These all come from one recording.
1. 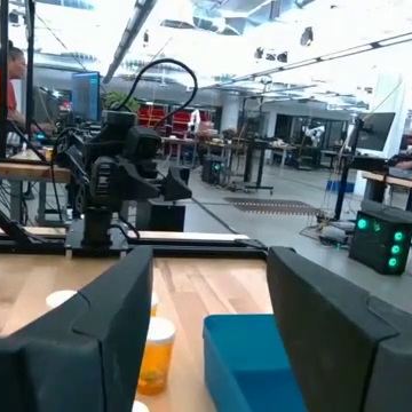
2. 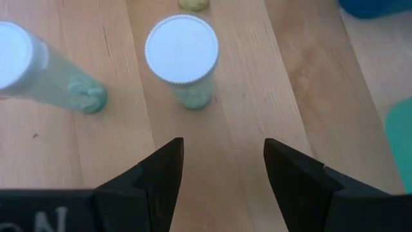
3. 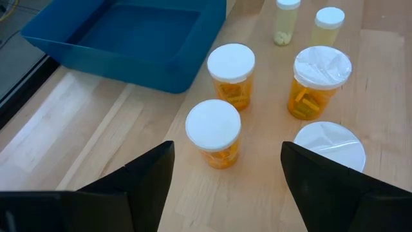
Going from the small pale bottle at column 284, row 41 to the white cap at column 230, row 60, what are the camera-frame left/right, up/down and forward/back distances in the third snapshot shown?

Left 84 millimeters, down 51 millimeters, back 88 millimeters.

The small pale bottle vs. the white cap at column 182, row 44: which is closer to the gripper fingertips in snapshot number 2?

The white cap.

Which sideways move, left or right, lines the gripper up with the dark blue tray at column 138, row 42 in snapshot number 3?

Left.

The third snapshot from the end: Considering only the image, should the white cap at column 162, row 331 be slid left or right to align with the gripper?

Right.

